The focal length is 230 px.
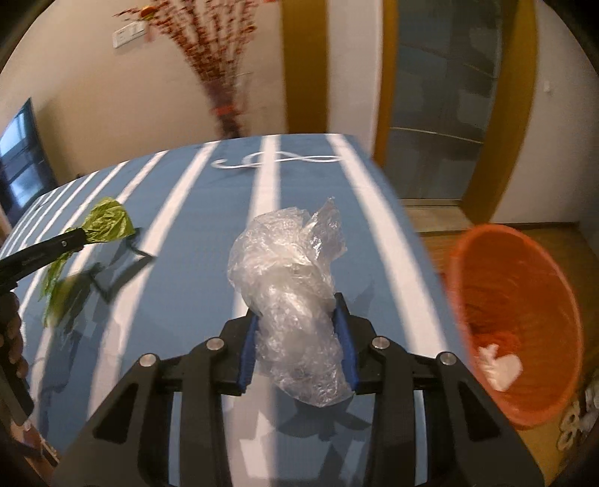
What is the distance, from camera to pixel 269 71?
0.637 m

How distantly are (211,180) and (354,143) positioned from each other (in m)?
0.274

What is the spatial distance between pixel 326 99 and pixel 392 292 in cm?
78.3

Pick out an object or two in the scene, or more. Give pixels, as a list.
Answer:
- orange waste basket (517, 322)

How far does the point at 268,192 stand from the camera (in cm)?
28.6

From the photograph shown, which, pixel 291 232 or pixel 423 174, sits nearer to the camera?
pixel 291 232

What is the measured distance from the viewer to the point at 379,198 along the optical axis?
273 mm

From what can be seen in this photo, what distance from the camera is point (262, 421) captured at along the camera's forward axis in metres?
0.113

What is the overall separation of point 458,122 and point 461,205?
0.681 m

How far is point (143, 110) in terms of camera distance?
663 millimetres

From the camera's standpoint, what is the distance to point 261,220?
123 mm

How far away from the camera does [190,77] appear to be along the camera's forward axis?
2.012ft

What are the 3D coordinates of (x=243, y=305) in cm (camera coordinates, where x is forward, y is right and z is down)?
(17.6, -4.3, 4.8)

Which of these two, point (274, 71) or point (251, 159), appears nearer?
point (251, 159)

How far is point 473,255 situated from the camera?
0.266 metres

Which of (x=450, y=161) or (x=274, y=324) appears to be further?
(x=450, y=161)

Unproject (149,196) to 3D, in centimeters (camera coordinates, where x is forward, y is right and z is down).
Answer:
(30.0, -23.2, -7.5)

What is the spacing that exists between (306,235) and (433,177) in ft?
5.138
